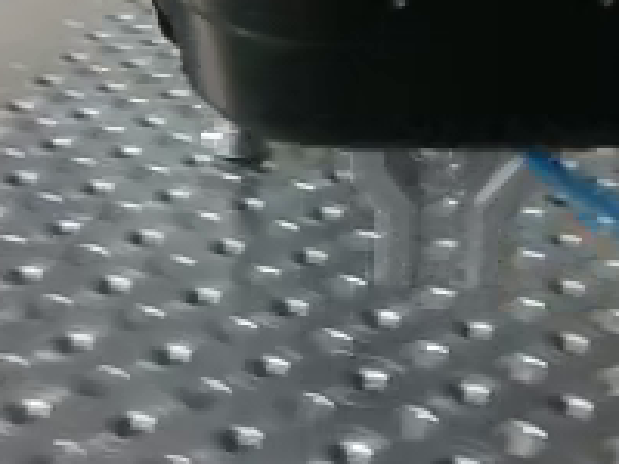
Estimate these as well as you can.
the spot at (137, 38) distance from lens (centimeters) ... 33.5
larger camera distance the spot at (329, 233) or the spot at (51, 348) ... spot at (329, 233)
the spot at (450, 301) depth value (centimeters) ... 20.7
